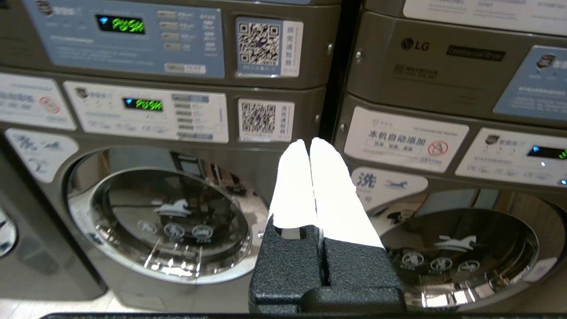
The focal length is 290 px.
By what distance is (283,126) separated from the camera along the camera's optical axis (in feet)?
1.791

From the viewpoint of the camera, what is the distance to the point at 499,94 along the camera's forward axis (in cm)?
43.5

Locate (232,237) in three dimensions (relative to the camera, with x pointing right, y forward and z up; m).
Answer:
(-0.140, 0.794, -0.214)

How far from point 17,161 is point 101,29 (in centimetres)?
52.2

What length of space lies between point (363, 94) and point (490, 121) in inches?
8.26

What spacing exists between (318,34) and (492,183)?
0.436 meters

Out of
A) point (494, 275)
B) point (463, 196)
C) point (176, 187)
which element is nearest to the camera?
point (463, 196)

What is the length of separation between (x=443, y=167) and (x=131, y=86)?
22.71 inches

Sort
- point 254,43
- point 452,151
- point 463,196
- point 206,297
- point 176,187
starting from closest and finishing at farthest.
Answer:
point 254,43
point 452,151
point 463,196
point 176,187
point 206,297

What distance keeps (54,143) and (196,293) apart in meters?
0.669

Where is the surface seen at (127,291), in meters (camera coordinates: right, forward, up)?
(-0.560, 1.032, -0.475)

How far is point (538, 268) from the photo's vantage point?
735mm

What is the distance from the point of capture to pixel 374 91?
46.5 cm

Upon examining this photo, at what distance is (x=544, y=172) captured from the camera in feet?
1.705

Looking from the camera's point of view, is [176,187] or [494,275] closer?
[176,187]

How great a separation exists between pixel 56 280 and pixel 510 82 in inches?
55.46

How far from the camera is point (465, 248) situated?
720 millimetres

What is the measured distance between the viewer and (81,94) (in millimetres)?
508

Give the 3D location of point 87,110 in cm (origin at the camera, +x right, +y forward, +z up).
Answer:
(-35.9, 53.0, 8.8)

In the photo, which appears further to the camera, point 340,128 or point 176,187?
point 176,187

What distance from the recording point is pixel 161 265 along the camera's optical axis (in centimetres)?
89.0

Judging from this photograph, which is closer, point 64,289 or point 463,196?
point 463,196

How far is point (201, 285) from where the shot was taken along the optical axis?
3.160 ft
